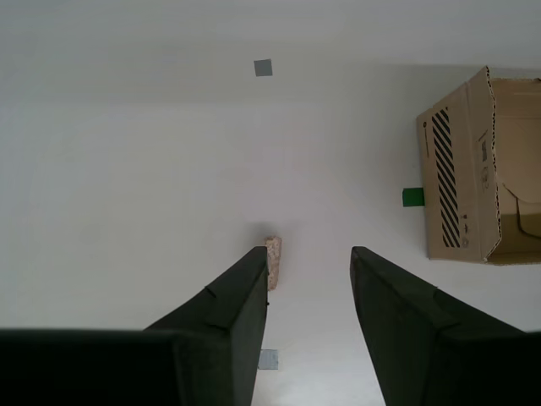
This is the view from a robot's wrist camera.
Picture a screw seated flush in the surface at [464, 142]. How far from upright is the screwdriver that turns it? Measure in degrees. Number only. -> 86
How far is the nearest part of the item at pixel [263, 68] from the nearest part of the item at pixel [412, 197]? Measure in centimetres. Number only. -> 23.8
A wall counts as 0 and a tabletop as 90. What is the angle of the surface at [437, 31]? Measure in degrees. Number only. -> 90
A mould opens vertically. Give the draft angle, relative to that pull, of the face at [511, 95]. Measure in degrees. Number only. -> 5
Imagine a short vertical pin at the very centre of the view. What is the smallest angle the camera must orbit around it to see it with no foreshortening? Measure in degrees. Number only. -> 83
